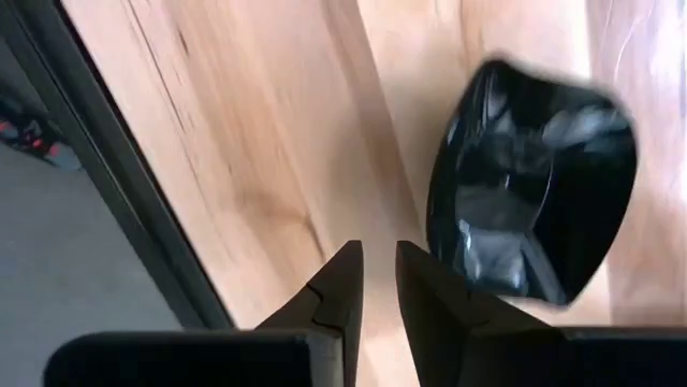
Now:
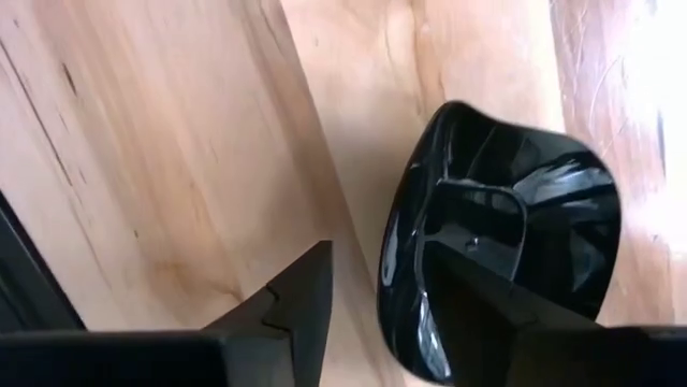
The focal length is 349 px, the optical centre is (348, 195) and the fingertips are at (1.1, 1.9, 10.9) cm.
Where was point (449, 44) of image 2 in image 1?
[489, 9]
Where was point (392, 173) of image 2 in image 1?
[438, 121]
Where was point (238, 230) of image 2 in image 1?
[309, 167]
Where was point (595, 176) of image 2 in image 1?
[611, 124]
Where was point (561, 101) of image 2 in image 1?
[589, 52]
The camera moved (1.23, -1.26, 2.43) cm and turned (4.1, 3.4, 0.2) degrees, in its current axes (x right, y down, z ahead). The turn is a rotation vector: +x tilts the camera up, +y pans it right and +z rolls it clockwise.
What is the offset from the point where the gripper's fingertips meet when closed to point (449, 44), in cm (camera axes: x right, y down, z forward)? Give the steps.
Same point in image 1: (489, 9)
Lens distortion: small, but there's too little parallax to triangulate reliably
Depth ≈ 11.4 cm
Right of the camera = (x - centre x) * depth / focal length = (449 - 348) * 11.4 / 349 = 3.3 cm
Down from the camera = (y - centre y) * depth / focal length = (44 - 195) * 11.4 / 349 = -4.9 cm
From the fingertips = (right, down, depth) - fingertips = (3.3, -4.9, 11.4) - (1.1, 1.9, 10.9) = (2.2, -6.8, 0.5) cm
If I closed now, would that point be between the fingertips? no
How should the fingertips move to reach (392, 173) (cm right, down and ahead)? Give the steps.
Same point in image 1: (438, 121)
Lens distortion: small
Corrected for the turn = (438, 121) rotated by (-4.1, -3.4, -0.2) degrees = (415, 147)
Parallax in y = 147 - 173 = -26 px
Pixels from centre = 147 - 195 = -48 px
Depth = (focal length * move down - pixels from centre * move ahead) / parallax = (349 * (-1.26) - (-48) * 2.43) / (-26) = (-439.74 - (-116.64)) / (-26) = -323.1 / (-26) = 12.4 cm
Right of the camera = (x - centre x) * depth / focal length = (392 - 348) * 12.4 / 349 = 1.6 cm
Down from the camera = (y - centre y) * depth / focal length = (173 - 195) * 12.4 / 349 = -0.8 cm
From the fingertips = (right, down, depth) - fingertips = (1.6, -0.8, 12.4) - (1.1, 1.9, 10.9) = (0.5, -2.7, 1.5) cm
If I closed now, would that point be between the fingertips? no
